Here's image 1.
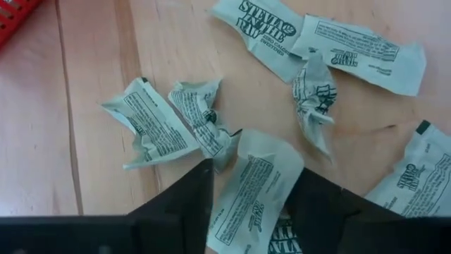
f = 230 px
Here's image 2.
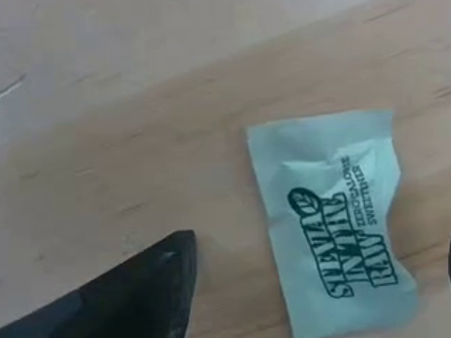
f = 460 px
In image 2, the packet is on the right.
